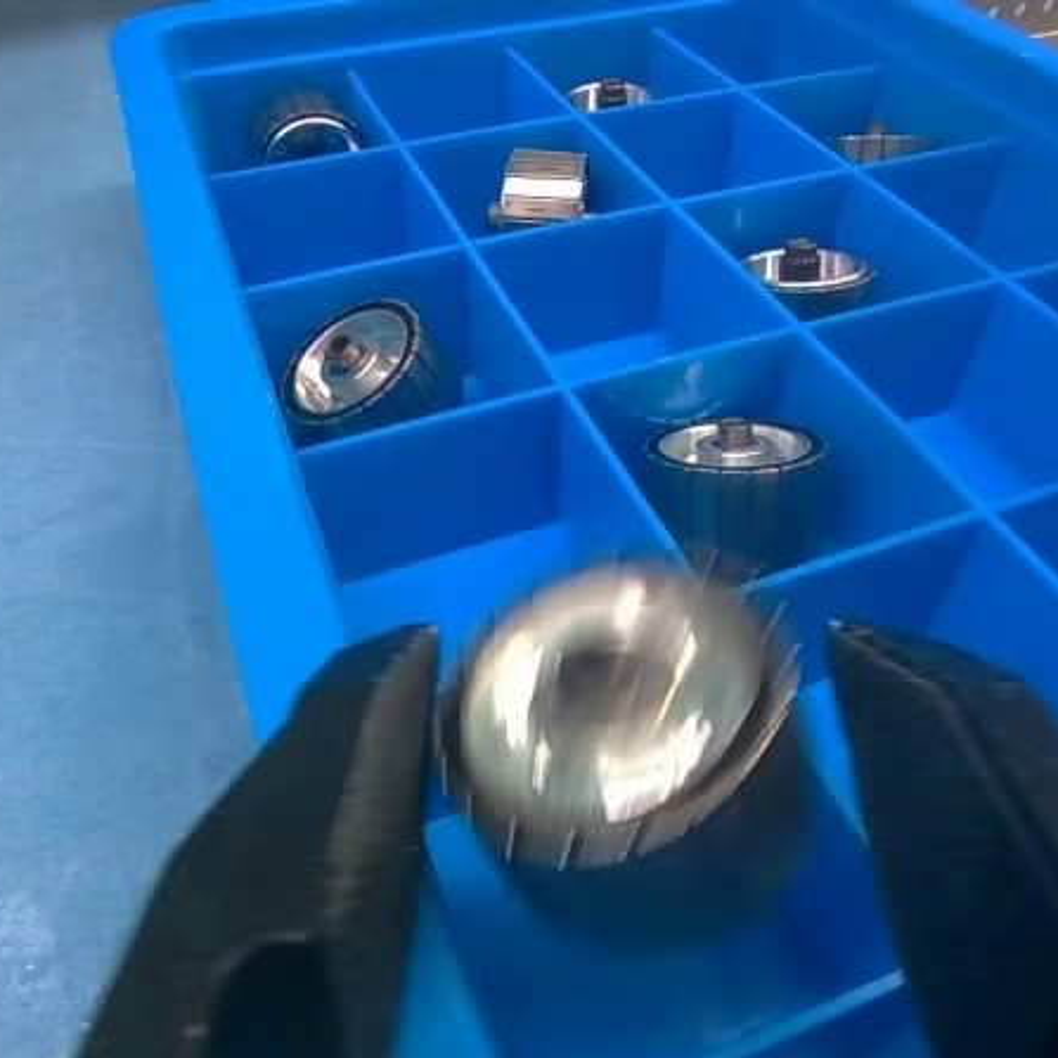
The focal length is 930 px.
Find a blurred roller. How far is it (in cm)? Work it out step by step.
Pixel: (614, 708)
Endpoints: (439, 755), (798, 755)
Apparent size = 798 - 439 = 359 px
Real size ≈ 3.7 cm
Distance = focal length * real size / apparent size = 930 * 3.7 / 359 = 9.6 cm
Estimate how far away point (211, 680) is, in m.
0.188
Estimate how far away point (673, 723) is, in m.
0.092
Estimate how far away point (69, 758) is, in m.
0.177
